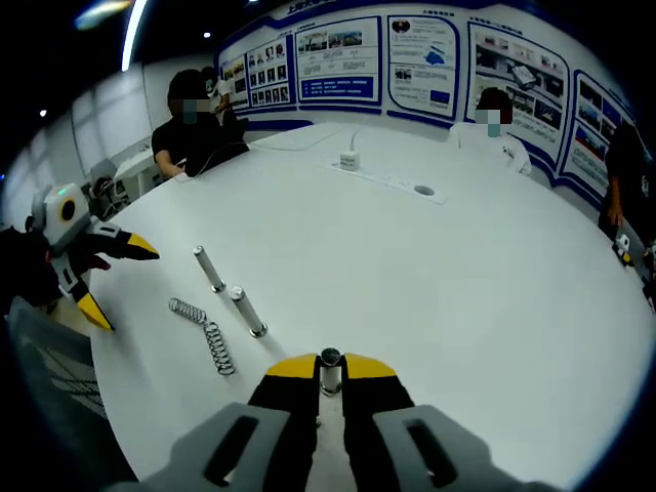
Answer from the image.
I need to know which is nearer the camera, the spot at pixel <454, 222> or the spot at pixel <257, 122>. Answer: I'd say the spot at pixel <454, 222>.
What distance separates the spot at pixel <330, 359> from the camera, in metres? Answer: Its depth is about 0.113 m.
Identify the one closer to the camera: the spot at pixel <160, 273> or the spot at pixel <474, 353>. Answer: Closer: the spot at pixel <474, 353>
